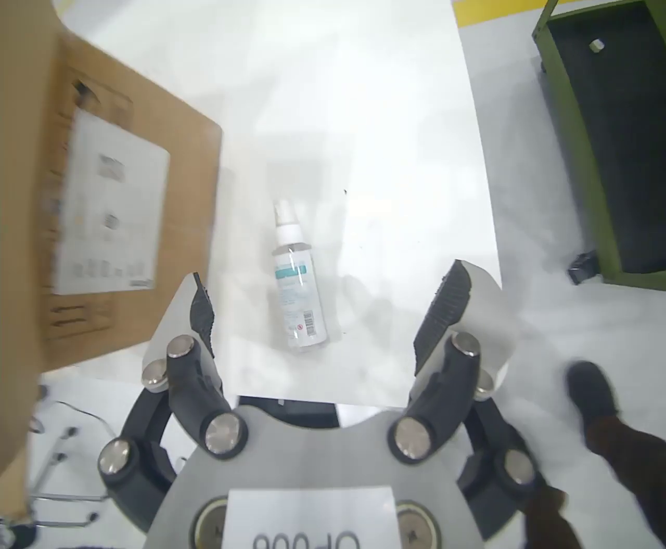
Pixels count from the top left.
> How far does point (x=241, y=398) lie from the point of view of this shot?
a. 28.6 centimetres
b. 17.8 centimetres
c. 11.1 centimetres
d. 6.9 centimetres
a. 28.6 centimetres
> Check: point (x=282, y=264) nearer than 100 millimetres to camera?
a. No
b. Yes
a. No
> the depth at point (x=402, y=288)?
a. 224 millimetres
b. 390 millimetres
a. 224 millimetres
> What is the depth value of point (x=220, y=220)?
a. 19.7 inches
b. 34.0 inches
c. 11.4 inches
c. 11.4 inches
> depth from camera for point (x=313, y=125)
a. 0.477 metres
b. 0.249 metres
b. 0.249 metres
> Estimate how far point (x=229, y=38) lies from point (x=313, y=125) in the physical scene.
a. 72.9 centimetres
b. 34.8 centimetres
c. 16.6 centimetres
c. 16.6 centimetres
